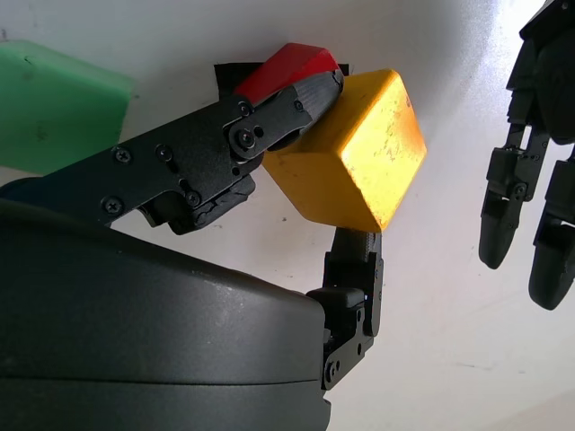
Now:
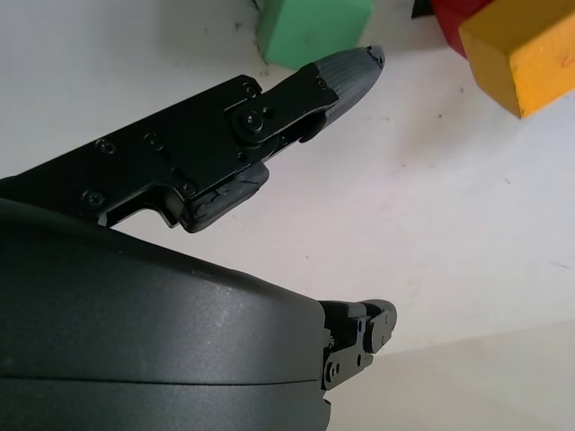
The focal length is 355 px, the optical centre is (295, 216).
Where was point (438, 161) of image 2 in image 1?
[298, 267]
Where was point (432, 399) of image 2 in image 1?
out of view
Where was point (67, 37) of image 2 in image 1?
out of view
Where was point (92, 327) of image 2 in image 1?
on the gripper
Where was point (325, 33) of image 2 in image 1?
[66, 127]
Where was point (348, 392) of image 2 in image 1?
out of view
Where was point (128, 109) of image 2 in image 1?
out of view
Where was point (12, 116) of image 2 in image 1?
out of view
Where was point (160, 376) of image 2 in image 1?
on the gripper
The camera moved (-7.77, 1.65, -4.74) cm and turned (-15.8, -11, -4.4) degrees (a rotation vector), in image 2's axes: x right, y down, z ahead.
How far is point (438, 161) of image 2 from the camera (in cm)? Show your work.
In image 1: (298, 267)
Lens distortion: small
Without the rotation = (298, 267) rotated by (15.8, 11, 4.4) degrees = (367, 171)
Shift in x = 367 − 438 = -71 px
Pixels from centre = 367 − 295 = 72 px
Depth = (focal length × move right − pixels from centre × move ahead) ÷ shift = (355 × (-7.77) − 72 × (-4.74)) ÷ (-71) = (-2758.35 − (-341.28)) ÷ (-71) = -2417.07 ÷ (-71) = 34.0 cm
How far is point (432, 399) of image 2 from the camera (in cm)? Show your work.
In image 1: out of view, so can't triangulate
Depth by eye ≈ 62.0 cm
